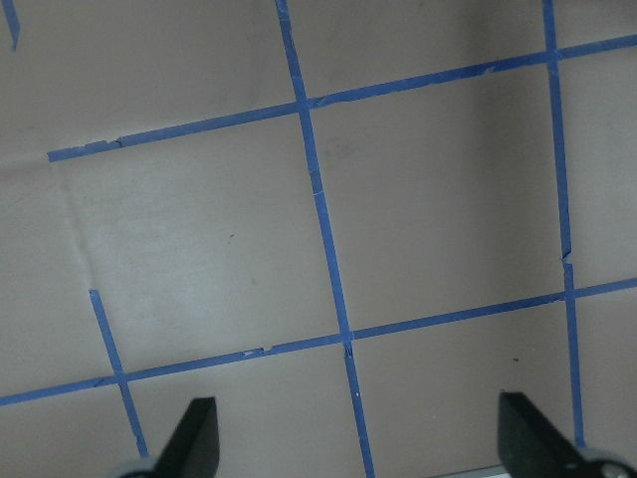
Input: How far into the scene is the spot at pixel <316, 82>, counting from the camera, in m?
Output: 0.434
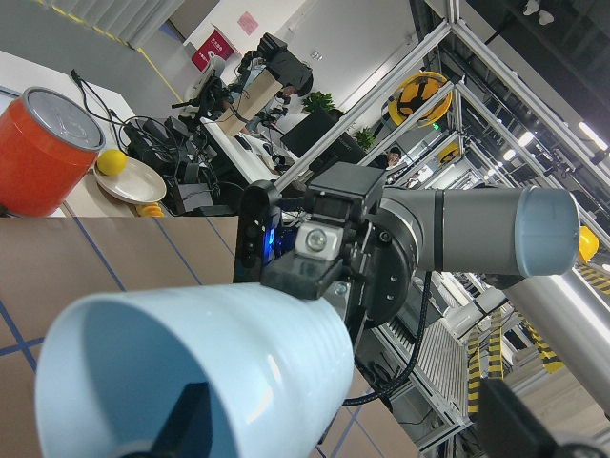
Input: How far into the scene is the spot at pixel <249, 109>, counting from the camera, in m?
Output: 2.388
